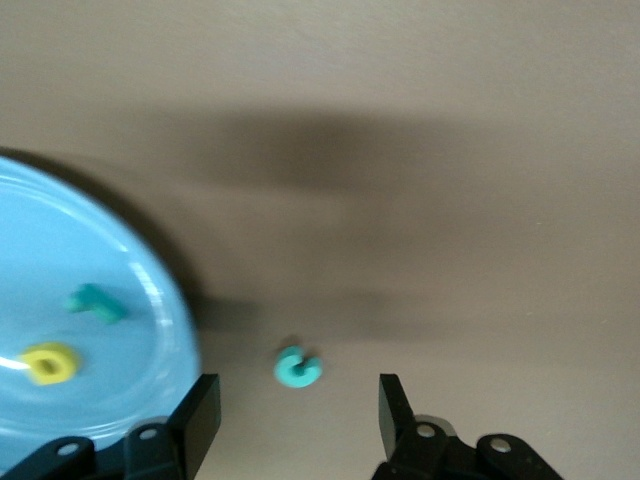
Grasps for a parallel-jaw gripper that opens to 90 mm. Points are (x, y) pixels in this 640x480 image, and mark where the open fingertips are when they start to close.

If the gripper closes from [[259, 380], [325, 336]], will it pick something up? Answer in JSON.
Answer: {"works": true}

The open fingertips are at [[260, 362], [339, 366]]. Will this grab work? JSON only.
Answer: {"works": true}

